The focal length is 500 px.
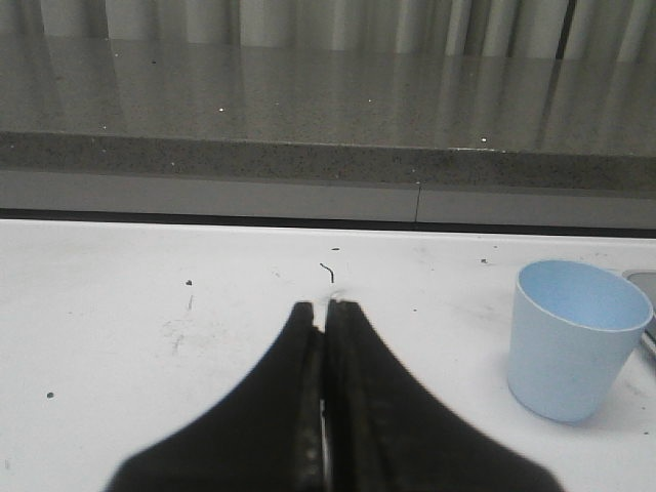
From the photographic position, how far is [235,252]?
0.491 m

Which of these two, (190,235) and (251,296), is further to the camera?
(190,235)

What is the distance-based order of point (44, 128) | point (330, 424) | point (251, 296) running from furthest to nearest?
point (44, 128), point (251, 296), point (330, 424)

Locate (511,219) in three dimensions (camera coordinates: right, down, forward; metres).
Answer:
(0.199, -0.004, 0.548)

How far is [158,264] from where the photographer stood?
0.467 metres

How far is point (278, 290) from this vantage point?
1.439 feet

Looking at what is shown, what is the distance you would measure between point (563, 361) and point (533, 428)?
54 millimetres

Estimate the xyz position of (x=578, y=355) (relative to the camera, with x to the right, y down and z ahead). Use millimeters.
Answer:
(144, 76, 292)

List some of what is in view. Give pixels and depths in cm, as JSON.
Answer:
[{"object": "cup", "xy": [574, 339], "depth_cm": 28.7}]

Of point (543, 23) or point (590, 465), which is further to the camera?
point (543, 23)

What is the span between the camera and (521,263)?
1.627 feet

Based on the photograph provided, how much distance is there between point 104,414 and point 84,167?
28.7 cm

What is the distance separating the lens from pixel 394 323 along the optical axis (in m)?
0.404

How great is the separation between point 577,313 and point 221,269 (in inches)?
11.57

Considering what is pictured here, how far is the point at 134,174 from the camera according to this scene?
1.695ft

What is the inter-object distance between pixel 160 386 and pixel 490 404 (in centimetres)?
21.9

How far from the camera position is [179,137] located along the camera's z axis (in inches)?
19.75

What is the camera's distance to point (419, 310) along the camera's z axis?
16.61 inches
